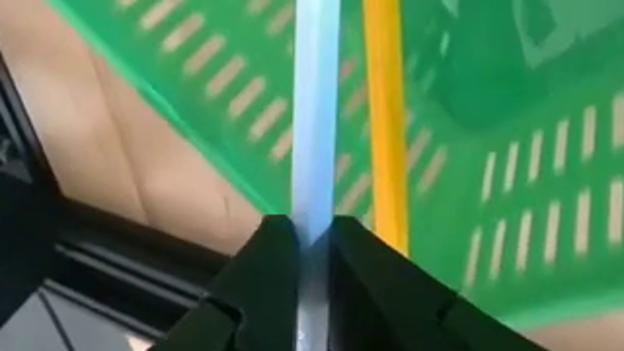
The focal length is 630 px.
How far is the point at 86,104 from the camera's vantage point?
0.251m

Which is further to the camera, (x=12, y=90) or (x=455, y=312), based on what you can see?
(x=12, y=90)

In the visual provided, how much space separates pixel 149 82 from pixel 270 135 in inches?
1.15

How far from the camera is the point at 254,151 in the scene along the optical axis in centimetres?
14.0

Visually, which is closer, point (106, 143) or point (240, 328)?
point (240, 328)

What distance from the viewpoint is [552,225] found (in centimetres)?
13.4

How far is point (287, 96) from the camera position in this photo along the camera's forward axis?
14.7 cm

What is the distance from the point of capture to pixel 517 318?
0.425 feet

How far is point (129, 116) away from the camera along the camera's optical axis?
9.56 inches

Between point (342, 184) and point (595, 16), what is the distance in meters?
0.067

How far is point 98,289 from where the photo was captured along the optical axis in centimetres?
32.2

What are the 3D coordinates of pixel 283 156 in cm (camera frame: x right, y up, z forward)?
(-0.7, 0.4, 14.3)

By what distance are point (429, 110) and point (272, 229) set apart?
84 millimetres

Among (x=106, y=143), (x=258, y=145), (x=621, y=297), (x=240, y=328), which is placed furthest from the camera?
(x=106, y=143)

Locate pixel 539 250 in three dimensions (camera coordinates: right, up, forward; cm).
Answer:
(4.5, -1.5, 13.3)

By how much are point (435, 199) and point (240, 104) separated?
0.184ft

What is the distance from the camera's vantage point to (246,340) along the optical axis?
0.065m

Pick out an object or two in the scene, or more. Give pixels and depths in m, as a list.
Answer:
- green bin (574, 71): 0.149 m
- pale white pencil (314, 30): 0.099 m
